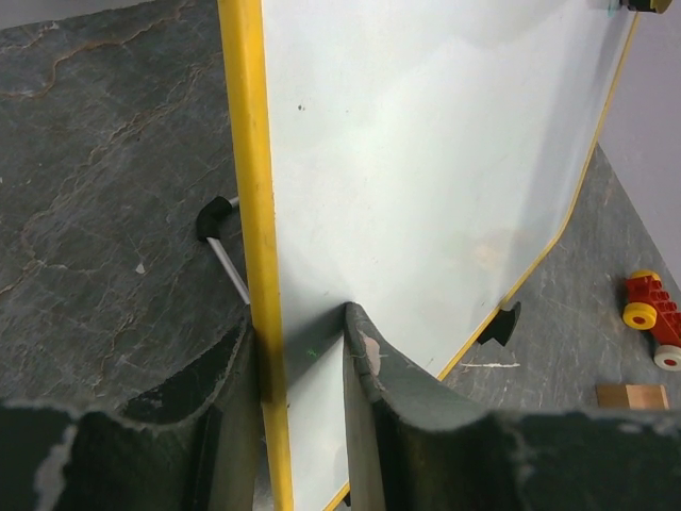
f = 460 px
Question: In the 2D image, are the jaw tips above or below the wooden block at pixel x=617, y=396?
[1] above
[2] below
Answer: 1

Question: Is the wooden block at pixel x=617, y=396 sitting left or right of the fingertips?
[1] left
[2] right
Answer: 2

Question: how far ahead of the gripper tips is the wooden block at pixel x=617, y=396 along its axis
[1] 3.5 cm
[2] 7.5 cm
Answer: 2

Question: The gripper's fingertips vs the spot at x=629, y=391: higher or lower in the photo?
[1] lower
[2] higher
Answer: 2

